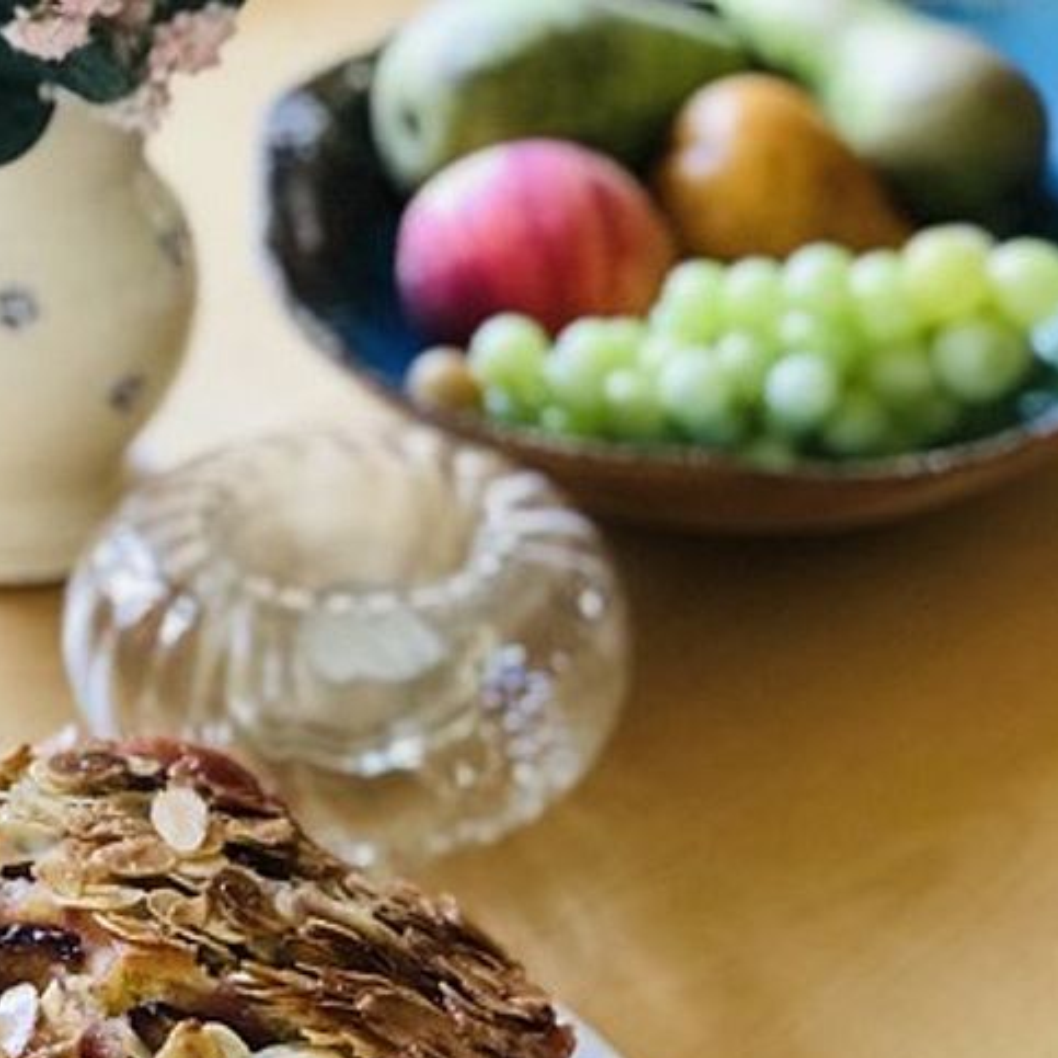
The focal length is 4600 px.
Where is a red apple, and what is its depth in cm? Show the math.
Position in the image: (529, 239)
Opposite edges: (397, 257), (664, 224)
Size in pixels = √((664 - 397)² + (257 - 224)²) = 269 px
True size ≈ 6.7 cm
Depth = focal length · true size / size in pixels = 4600 · 6.7 / 269 = 114.6 cm
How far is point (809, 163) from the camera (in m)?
1.153
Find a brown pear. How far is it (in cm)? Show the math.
Position in the image: (767, 176)
Opposite edges: (669, 143), (907, 224)
Size in pixels = √((907 - 669)² + (224 - 143)²) = 251 px
True size ≈ 6.3 cm
Depth = focal length · true size / size in pixels = 4600 · 6.3 / 251 = 115.5 cm
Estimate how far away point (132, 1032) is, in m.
0.849
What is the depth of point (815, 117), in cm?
117.0
